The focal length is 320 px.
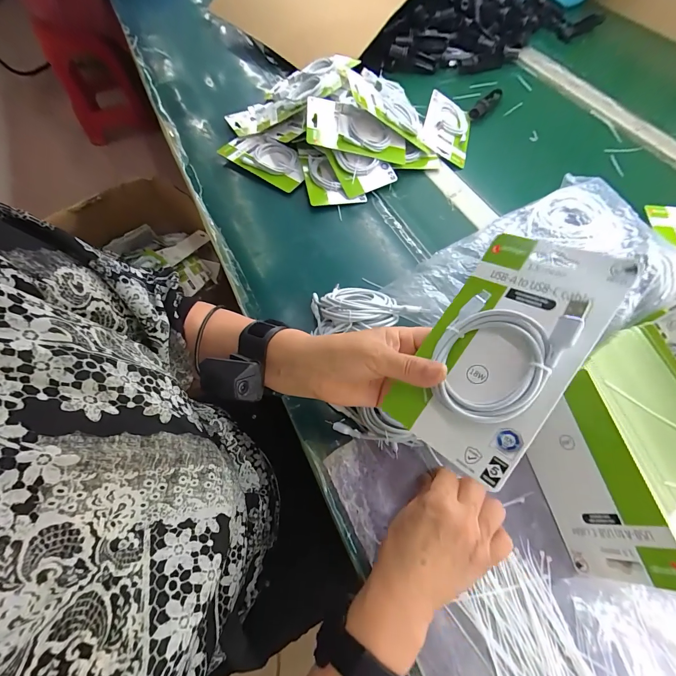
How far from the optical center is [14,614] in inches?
5.44

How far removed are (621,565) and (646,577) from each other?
1.7 centimetres

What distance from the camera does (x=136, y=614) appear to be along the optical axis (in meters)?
0.179

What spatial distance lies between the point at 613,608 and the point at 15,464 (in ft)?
1.567

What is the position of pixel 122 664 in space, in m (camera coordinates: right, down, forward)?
(-0.109, 0.165, 0.161)

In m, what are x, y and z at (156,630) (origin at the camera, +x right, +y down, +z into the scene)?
(-0.101, 0.163, 0.178)

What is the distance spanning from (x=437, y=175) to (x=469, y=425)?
0.525 m

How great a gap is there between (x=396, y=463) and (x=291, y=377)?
6.84 inches

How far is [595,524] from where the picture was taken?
300 mm

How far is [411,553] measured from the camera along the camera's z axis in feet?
0.861

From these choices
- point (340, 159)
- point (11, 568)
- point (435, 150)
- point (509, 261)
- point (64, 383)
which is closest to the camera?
point (11, 568)

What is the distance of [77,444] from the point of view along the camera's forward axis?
18.1 cm

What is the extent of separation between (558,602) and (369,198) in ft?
1.894

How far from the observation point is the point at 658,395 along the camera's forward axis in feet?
0.992

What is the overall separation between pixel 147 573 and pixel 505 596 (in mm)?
311

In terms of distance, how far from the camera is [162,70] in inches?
32.20

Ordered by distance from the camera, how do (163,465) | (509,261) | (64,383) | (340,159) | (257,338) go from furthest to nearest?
(340,159) → (257,338) → (509,261) → (163,465) → (64,383)

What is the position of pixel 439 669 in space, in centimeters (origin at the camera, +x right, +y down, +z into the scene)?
(9.0, 29.5, 28.4)

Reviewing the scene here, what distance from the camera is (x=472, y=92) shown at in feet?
2.384

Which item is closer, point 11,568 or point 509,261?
point 11,568

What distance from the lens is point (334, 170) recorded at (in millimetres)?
561

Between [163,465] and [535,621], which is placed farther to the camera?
[535,621]

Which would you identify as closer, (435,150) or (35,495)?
(35,495)
